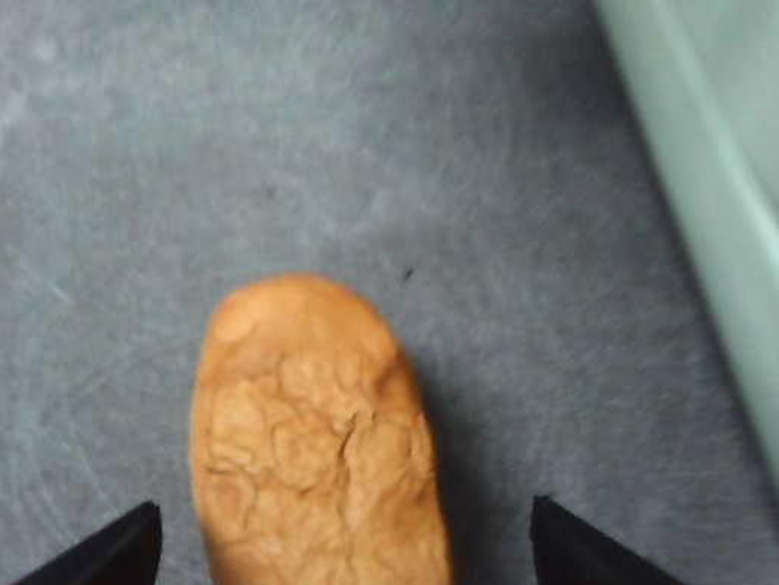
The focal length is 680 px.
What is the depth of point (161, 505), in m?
0.174
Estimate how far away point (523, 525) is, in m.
0.168
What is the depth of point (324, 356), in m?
0.138
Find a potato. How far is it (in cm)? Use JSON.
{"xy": [311, 445], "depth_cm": 13.2}
